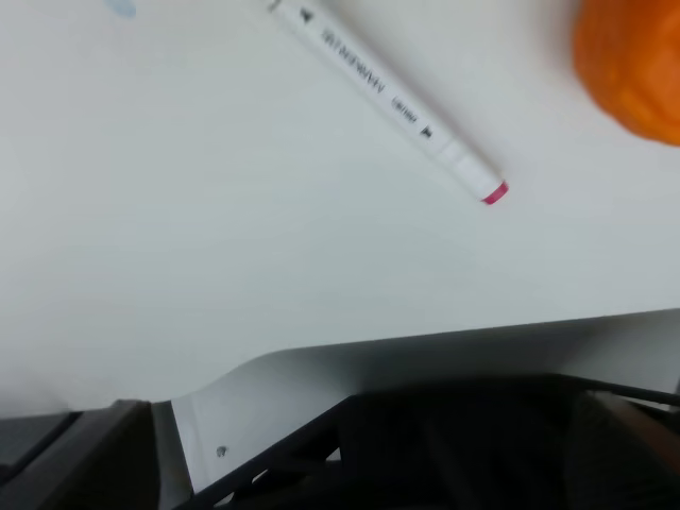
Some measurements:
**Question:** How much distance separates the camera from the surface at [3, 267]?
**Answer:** 10.1 inches

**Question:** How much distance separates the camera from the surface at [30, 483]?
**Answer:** 3.5 inches

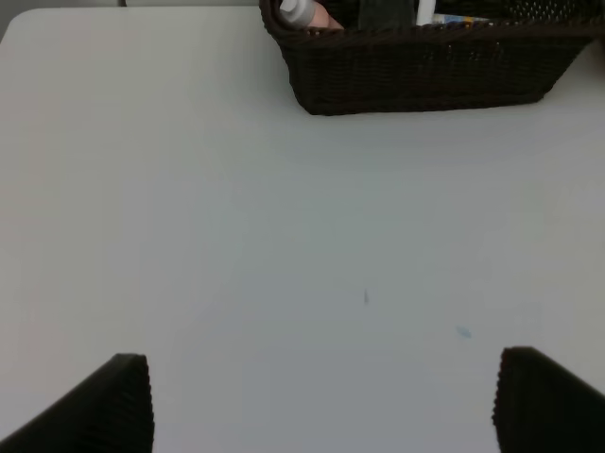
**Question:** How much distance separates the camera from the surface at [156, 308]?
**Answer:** 16.4 inches

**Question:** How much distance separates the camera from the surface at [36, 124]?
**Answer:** 20.9 inches

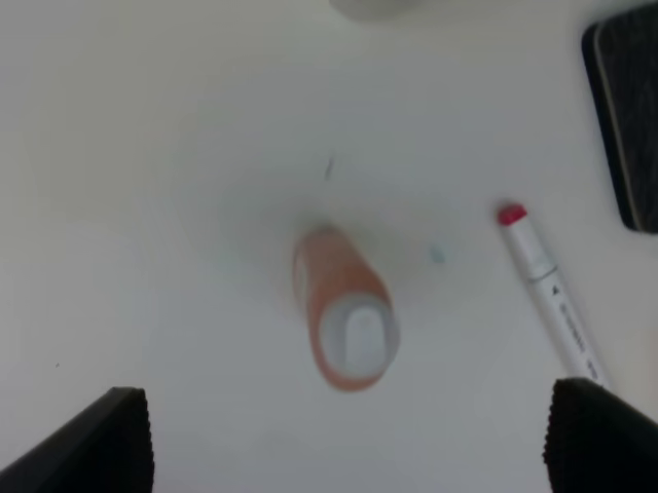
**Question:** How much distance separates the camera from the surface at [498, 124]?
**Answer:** 12.8 inches

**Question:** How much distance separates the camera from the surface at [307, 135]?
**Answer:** 12.3 inches

